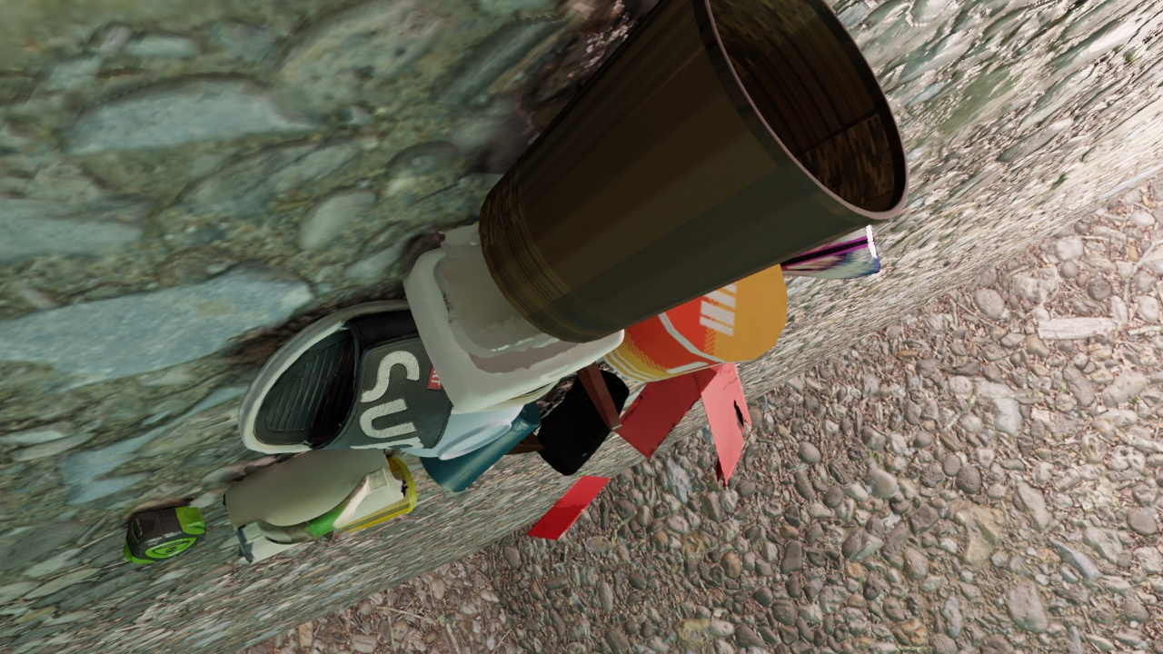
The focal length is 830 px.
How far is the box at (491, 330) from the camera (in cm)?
47.4
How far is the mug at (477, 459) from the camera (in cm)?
89.7
